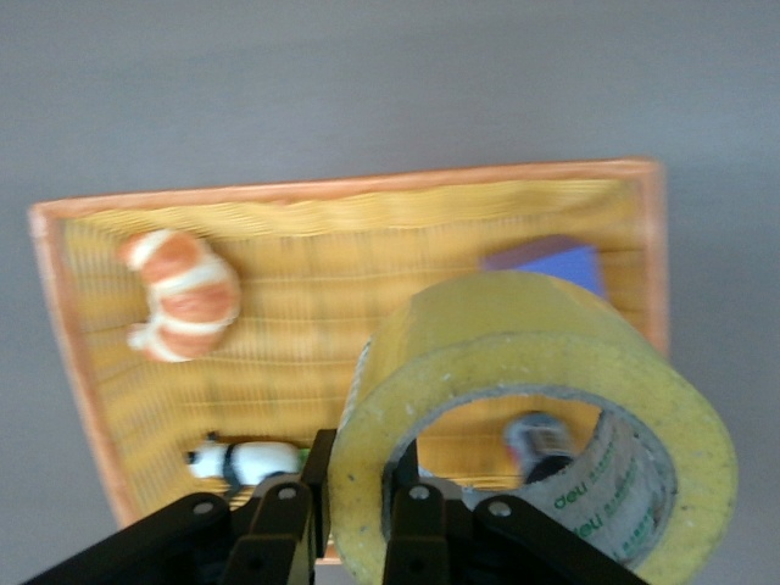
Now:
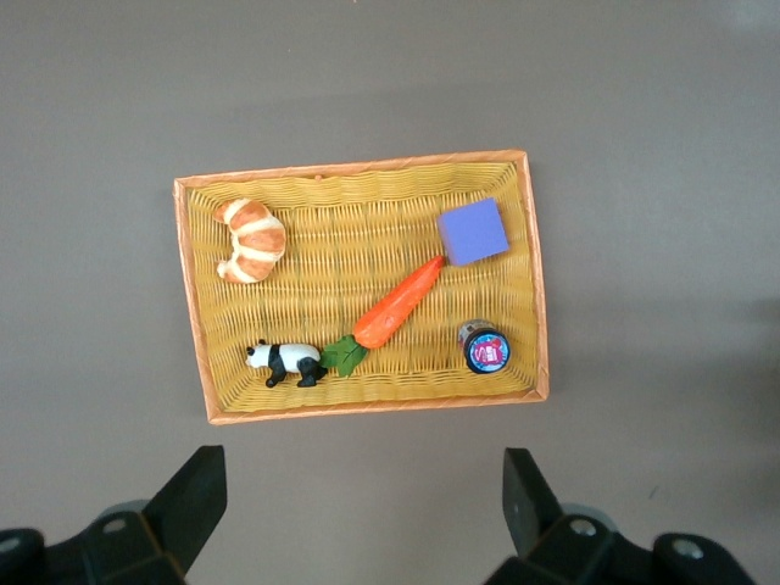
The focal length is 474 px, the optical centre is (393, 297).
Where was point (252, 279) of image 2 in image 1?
[186, 358]
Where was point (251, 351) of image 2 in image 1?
[193, 457]
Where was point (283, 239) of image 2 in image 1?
[230, 296]
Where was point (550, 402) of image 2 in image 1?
hidden
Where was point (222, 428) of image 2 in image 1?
hidden
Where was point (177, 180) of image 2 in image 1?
[37, 209]
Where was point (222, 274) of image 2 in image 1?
[135, 350]
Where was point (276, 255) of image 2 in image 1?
[218, 324]
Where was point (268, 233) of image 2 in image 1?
[204, 294]
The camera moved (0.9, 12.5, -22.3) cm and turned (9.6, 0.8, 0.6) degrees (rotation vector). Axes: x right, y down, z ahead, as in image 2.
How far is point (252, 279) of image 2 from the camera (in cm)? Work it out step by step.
In image 1: (186, 358)
Lens distortion: small
Without the rotation = (186, 358) rotated by (-9.6, -0.8, -0.6) degrees = (171, 444)
Disparity in y = 444 − 279 = 165 px
Pixels from centre = 444 − 297 = 147 px
Depth = (focal length × move down − pixels from centre × move ahead) / disparity = (474 × 12.5 − 147 × (-22.3)) / 165 = (5925 − (-3278.1)) / 165 = 9203.1 / 165 = 55.8 cm
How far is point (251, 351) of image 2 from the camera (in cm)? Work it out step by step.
In image 1: (193, 457)
Lens distortion: small
Without the rotation = (193, 457) rotated by (-9.6, -0.8, -0.6) degrees = (172, 555)
Disparity in y = 555 − 351 = 204 px
Pixels from centre = 555 − 297 = 258 px
Depth = (focal length × move down − pixels from centre × move ahead) / disparity = (474 × 12.5 − 258 × (-22.3)) / 204 = (5925 − (-5753.4)) / 204 = 11678.4 / 204 = 57.2 cm
